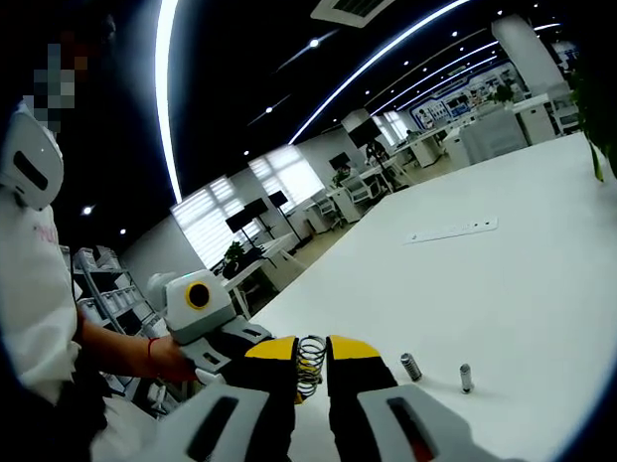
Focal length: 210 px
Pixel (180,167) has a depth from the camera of 3.38 m.
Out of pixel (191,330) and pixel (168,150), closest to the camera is pixel (191,330).
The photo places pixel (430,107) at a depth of 5.24 m.
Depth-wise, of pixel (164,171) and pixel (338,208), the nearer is pixel (164,171).
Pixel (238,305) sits 2.24 m from the camera.
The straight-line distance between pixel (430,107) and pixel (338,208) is 5.08 m.
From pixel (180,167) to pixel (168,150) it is 1.34 m.
